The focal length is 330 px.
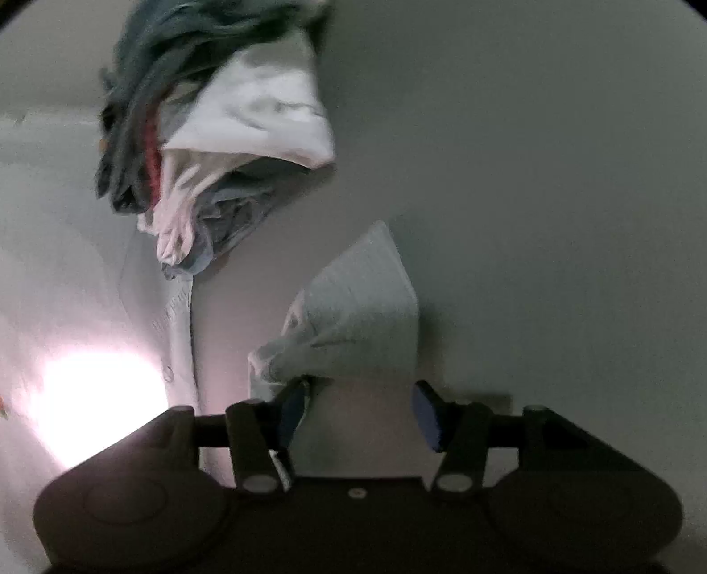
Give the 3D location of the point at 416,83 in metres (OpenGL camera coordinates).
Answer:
(0.038, 0.126, -0.174)

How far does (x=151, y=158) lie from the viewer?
0.807ft

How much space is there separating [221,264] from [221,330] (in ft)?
0.279

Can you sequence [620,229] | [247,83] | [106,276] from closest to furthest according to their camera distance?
[620,229] → [247,83] → [106,276]

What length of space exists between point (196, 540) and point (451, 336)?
0.438 feet

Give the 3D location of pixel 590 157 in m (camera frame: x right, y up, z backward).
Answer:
(0.094, 0.054, -0.101)

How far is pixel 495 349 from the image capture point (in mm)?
130

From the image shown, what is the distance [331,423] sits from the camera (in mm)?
211

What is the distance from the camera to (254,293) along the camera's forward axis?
1.039 feet

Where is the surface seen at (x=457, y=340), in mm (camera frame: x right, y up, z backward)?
(47, -24, -146)

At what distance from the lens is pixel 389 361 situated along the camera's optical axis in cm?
16.7

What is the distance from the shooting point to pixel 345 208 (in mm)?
216

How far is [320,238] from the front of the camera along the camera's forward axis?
0.769 ft

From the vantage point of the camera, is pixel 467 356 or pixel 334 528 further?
pixel 467 356

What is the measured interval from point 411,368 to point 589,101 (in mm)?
154

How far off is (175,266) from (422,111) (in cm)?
38.3

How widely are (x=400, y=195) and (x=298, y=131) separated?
8.3 cm

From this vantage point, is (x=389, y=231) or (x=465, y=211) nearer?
(x=465, y=211)

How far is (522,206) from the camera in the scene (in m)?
0.125

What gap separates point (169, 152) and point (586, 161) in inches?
10.58

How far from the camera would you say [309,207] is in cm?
25.0

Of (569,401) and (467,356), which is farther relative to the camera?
(467,356)

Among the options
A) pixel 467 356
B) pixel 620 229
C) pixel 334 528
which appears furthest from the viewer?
pixel 467 356
